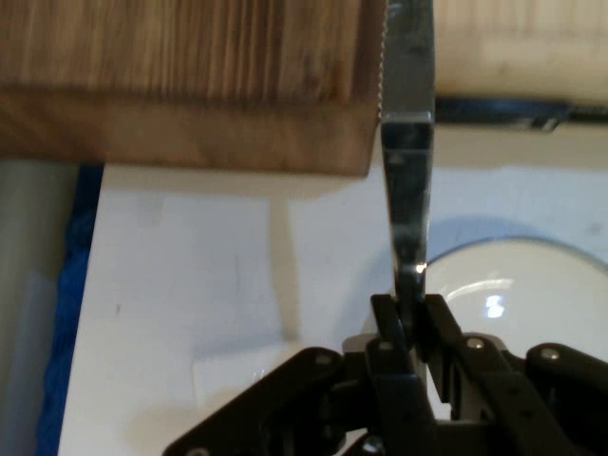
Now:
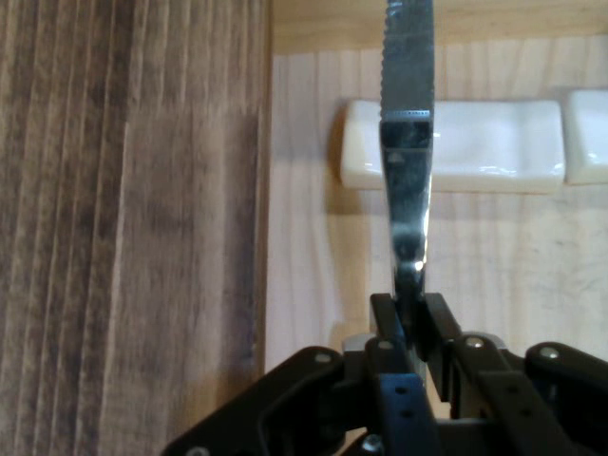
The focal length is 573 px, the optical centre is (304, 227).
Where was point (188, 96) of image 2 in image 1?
out of view
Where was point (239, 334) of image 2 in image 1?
out of view
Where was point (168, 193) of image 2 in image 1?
out of view
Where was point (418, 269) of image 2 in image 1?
moved
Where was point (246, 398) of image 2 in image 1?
on the gripper
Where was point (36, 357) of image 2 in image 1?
out of view
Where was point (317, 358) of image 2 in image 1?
on the gripper
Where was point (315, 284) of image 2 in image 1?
out of view
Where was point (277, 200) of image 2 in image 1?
out of view
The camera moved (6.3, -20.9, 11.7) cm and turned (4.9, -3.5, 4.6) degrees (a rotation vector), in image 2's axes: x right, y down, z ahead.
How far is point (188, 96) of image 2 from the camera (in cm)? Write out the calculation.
Match in image 1: out of view, so can't triangulate
Depth by eye ≈ 20.0 cm
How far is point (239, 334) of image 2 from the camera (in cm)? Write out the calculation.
Match in image 1: out of view, so can't triangulate
Depth by eye ≈ 17.7 cm
